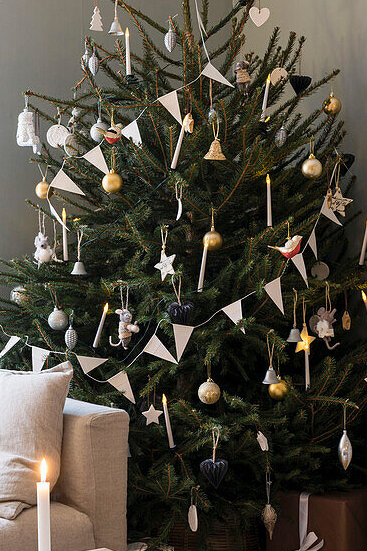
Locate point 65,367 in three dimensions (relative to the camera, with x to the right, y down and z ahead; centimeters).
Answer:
(-33, 26, 286)

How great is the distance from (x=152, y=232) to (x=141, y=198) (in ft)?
0.39

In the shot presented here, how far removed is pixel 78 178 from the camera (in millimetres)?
3325

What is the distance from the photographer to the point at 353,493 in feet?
10.2

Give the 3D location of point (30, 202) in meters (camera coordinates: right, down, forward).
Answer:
(-0.52, -0.25, 3.43)

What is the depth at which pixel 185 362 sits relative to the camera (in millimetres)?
3014

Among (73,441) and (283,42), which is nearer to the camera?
(73,441)

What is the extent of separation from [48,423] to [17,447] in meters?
0.10

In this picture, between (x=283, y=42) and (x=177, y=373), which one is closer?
(x=177, y=373)

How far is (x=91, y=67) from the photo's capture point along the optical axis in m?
3.17

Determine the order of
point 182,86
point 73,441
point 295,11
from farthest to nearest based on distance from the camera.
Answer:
point 295,11 > point 182,86 > point 73,441

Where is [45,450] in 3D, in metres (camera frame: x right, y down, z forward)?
(-0.36, 0.46, 2.66)

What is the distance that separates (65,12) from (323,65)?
1.00 metres

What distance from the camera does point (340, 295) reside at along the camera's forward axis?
3.32 m

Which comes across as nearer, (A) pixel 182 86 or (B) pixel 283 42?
(A) pixel 182 86

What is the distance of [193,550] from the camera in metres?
3.18

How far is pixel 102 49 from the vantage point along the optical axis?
3263 mm

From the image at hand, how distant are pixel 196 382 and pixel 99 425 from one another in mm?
512

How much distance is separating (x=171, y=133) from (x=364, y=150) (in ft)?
2.97

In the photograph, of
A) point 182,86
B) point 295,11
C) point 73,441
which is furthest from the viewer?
point 295,11

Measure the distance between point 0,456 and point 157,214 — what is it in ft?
3.03

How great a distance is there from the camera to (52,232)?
3712mm

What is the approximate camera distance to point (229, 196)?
2996mm
